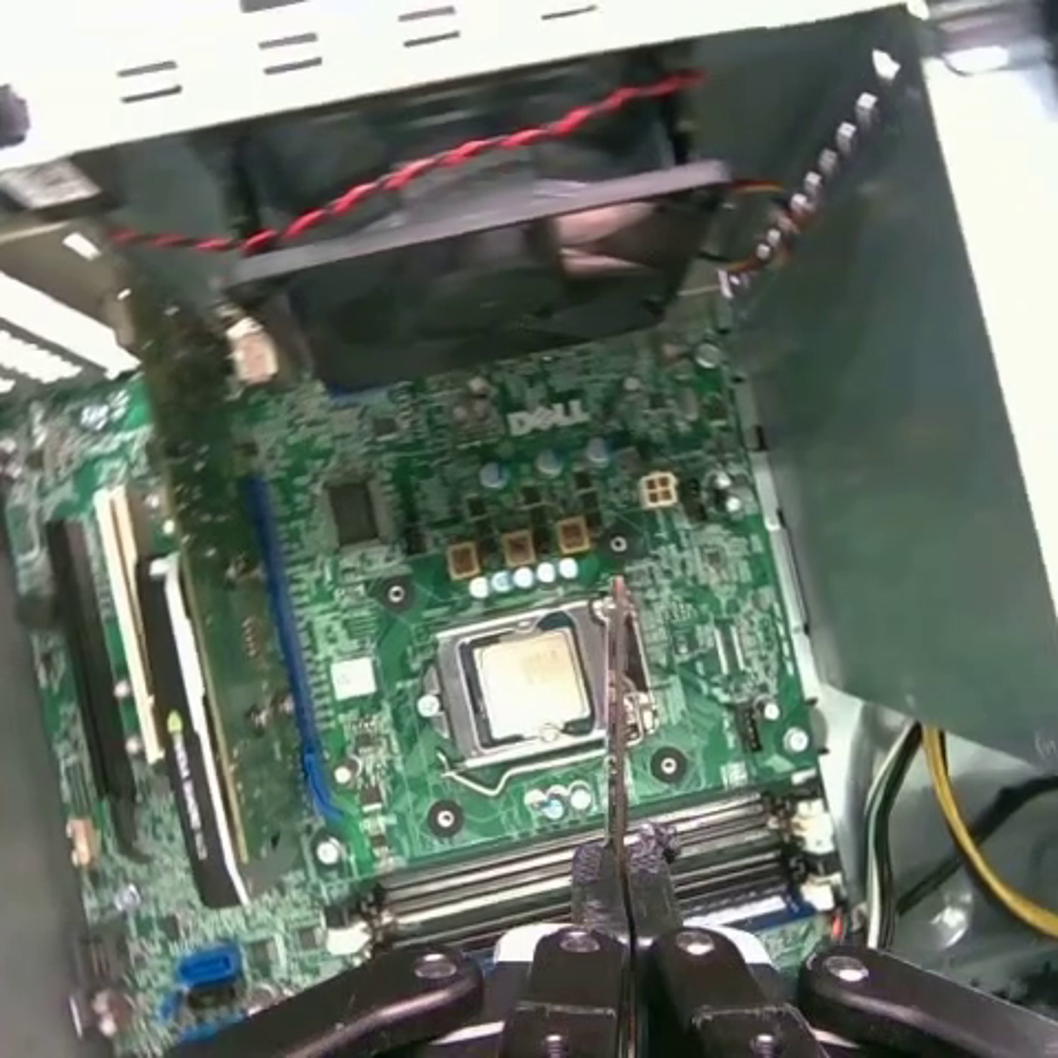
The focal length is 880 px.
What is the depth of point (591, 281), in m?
0.204
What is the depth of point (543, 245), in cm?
18.0
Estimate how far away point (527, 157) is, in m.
0.149
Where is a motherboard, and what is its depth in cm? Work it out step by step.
Location: (316, 607)
Endpoints: (41, 693), (785, 585)
Apparent size = √((785 - 41)² + (693 - 585)²) = 752 px
Physical size ≈ 24.7 cm
Depth = focal length · physical size / apparent size = 880 · 24.7 / 752 = 28.9 cm
